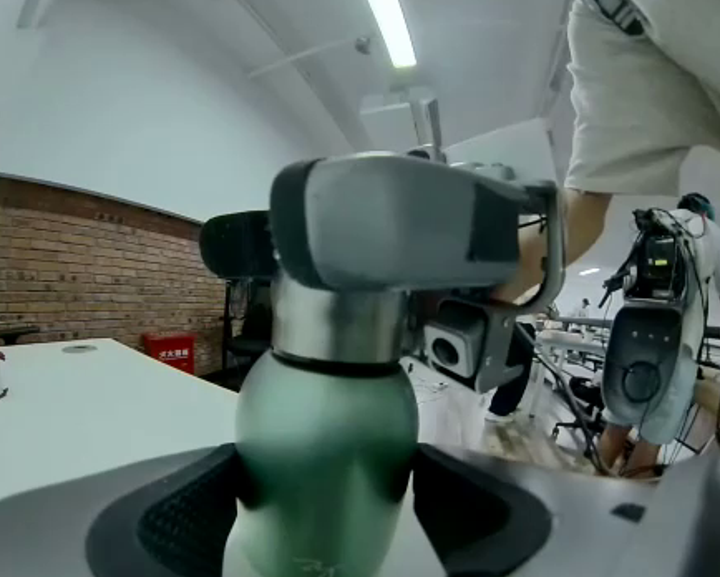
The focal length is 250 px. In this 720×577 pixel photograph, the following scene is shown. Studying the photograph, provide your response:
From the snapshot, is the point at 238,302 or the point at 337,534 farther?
the point at 238,302

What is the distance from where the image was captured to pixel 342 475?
0.185 feet

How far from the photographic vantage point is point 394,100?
2338mm

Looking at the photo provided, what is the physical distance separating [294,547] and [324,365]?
61 millimetres

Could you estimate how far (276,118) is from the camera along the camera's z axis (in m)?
2.567

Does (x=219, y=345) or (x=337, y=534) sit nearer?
(x=337, y=534)

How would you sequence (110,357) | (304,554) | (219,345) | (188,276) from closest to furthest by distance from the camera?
(304,554) → (110,357) → (188,276) → (219,345)

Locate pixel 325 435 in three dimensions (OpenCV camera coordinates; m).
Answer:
(-0.008, 0.038, 0.057)

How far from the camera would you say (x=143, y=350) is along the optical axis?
4.688ft

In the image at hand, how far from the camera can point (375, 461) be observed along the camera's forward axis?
0.060 meters

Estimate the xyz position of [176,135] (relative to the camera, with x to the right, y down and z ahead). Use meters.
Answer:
(-1.325, -1.213, 1.485)

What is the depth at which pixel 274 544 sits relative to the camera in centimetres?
5.2

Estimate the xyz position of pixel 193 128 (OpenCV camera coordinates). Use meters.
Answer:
(-1.274, -1.331, 1.612)

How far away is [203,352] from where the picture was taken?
78.77 inches

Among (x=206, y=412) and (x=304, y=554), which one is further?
(x=206, y=412)

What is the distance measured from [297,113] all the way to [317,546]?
375.1cm

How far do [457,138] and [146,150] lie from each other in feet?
11.601

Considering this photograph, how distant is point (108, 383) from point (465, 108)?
366.0cm

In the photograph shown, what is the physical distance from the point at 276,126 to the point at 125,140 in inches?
70.28

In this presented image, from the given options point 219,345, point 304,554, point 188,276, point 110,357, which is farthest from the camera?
point 219,345

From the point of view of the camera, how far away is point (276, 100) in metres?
2.525

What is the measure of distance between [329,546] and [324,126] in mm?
3910

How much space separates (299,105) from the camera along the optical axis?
2735 millimetres
